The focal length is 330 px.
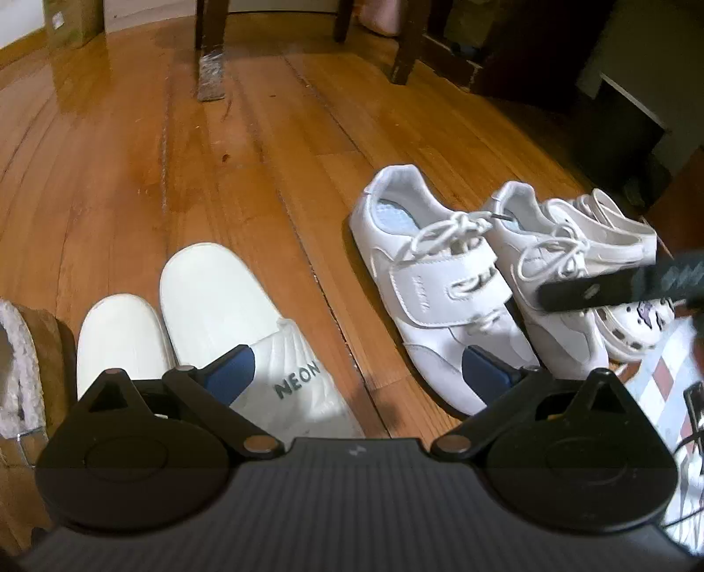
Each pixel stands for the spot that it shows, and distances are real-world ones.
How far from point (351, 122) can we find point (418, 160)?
0.13m

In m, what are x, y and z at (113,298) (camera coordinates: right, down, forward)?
(-0.202, 0.016, 0.216)

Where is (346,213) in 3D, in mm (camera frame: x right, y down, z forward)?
(-15, -74, 364)

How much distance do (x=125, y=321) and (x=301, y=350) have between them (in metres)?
0.15

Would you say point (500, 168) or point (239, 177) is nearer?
point (239, 177)

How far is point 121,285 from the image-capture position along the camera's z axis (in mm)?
252

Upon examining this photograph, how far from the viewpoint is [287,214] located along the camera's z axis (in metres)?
0.34

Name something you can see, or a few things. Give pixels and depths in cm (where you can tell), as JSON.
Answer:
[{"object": "brown fleece-lined boot", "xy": [27, 352]}, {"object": "white clog", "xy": [634, 326], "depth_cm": 28.3}]

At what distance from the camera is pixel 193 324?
0.22 meters

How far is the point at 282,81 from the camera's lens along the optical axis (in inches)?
21.62

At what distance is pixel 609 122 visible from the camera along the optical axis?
1.722 feet

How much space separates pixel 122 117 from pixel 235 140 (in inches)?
9.84

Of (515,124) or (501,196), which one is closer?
(501,196)

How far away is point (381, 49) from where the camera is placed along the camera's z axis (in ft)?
2.69

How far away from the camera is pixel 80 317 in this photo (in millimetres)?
222

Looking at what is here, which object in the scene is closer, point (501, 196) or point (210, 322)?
point (210, 322)

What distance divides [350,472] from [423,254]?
0.700ft

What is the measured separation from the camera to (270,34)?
76.8cm
